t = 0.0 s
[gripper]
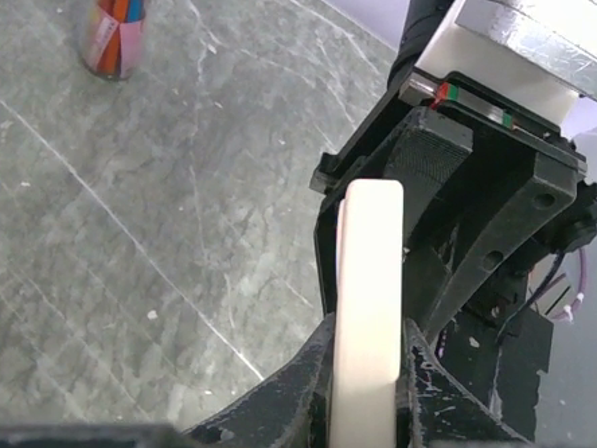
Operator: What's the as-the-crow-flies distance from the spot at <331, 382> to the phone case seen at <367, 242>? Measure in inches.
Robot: Just about 1.1 inches.
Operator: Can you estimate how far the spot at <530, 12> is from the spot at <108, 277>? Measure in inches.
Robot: About 14.2 inches, straight-line.
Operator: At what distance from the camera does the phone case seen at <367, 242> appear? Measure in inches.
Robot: Its depth is about 4.4 inches.
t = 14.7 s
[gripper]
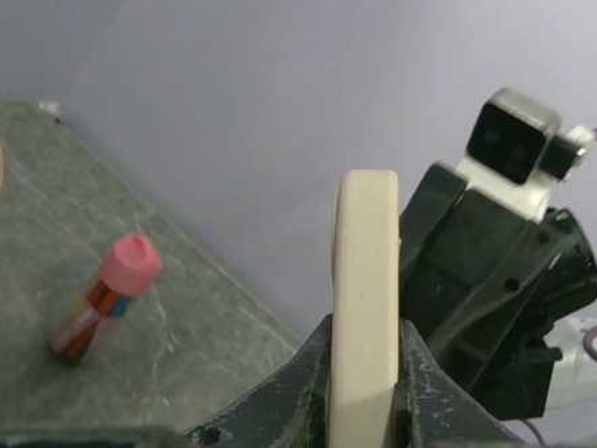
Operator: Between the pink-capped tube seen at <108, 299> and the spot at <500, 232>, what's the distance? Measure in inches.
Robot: I get 13.6 inches.
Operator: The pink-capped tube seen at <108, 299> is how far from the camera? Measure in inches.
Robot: Roughly 20.1 inches.
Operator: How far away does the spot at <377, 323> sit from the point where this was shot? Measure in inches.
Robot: It's roughly 4.1 inches from the lens.
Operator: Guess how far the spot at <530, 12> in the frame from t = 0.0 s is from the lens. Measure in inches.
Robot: I'd say 5.7 inches.
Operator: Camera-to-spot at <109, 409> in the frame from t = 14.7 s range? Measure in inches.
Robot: Somewhere near 20.8 inches.
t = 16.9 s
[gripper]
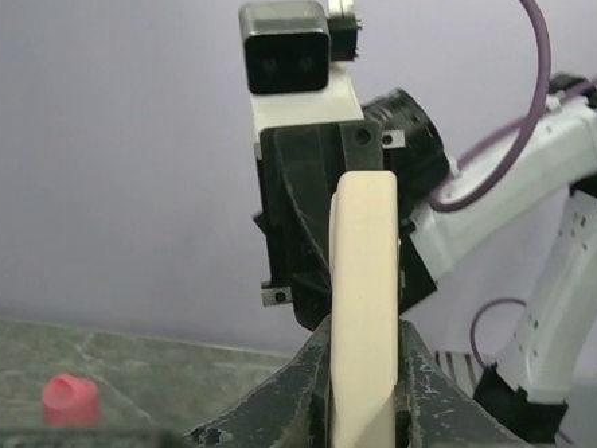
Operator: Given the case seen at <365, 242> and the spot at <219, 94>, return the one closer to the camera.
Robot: That would be the case seen at <365, 242>.
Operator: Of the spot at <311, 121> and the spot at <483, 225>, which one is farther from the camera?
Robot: I think the spot at <483, 225>.
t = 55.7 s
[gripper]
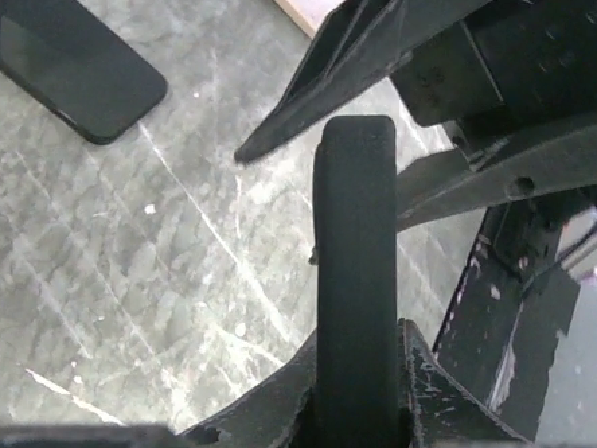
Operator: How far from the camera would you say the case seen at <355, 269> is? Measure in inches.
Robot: Somewhere near 3.4 inches.
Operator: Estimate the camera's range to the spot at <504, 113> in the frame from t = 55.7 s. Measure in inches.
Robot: About 8.3 inches from the camera.
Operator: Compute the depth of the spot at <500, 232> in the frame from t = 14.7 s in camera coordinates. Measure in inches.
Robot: Somewhere near 11.5 inches.
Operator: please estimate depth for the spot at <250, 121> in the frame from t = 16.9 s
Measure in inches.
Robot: Roughly 30.8 inches from the viewpoint.
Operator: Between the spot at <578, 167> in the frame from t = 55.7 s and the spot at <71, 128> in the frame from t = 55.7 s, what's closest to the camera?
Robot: Looks like the spot at <578, 167> in the frame from t = 55.7 s.
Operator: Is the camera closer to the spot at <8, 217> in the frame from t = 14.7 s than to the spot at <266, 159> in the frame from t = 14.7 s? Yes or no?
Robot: Yes.
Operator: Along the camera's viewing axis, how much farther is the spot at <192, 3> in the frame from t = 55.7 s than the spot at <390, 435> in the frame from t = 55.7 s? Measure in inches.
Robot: The spot at <192, 3> in the frame from t = 55.7 s is farther by 15.3 inches.
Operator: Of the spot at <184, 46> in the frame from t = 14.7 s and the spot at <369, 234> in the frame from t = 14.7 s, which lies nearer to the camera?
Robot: Closer: the spot at <369, 234> in the frame from t = 14.7 s
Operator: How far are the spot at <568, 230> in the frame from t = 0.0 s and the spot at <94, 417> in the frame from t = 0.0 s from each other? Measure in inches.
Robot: Just about 15.9 inches.
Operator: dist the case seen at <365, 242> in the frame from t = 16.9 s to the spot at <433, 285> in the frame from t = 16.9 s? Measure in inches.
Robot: About 12.6 inches, straight-line.
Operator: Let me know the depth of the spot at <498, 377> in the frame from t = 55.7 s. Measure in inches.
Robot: Looks like 17.6 inches.
